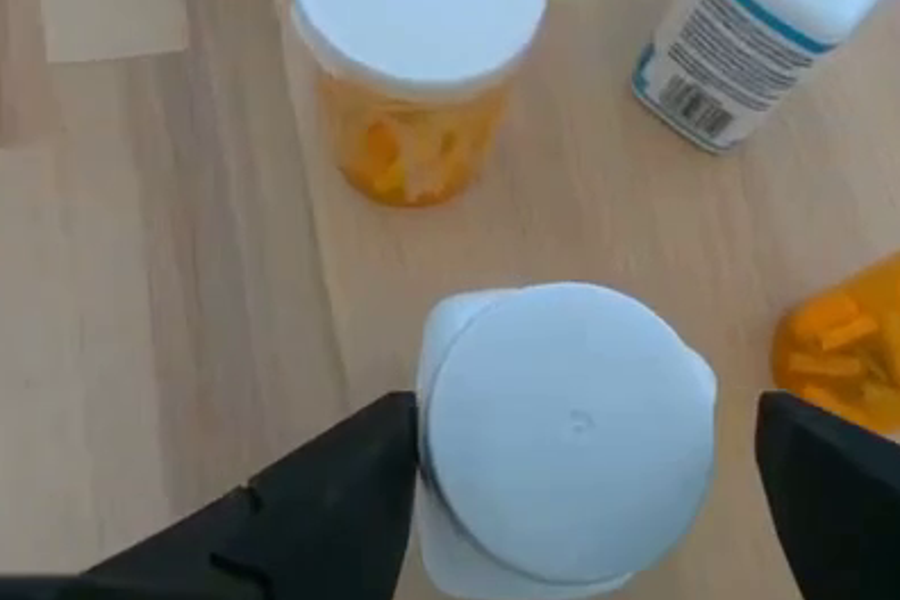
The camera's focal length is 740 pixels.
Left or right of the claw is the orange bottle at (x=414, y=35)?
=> left
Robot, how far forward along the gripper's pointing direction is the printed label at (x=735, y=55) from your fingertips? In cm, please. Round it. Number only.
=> 8
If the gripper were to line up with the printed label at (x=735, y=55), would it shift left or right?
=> right
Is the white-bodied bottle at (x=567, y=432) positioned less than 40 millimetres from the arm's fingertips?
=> Yes
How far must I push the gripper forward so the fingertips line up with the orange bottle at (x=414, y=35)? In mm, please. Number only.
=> 38
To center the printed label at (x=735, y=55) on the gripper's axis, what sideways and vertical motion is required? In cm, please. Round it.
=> right by 4, up by 5
